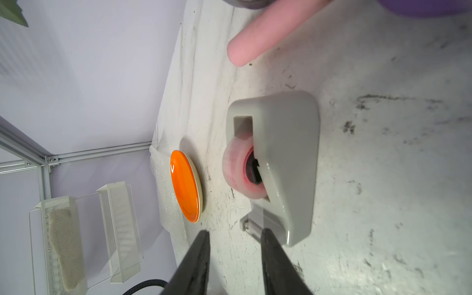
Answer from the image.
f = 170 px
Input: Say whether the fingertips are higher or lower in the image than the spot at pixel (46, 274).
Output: higher
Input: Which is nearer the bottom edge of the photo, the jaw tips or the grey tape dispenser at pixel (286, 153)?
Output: the jaw tips
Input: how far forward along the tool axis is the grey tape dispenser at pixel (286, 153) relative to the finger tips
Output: 0.038 m
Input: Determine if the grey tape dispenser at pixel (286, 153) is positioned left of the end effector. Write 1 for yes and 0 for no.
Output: 0
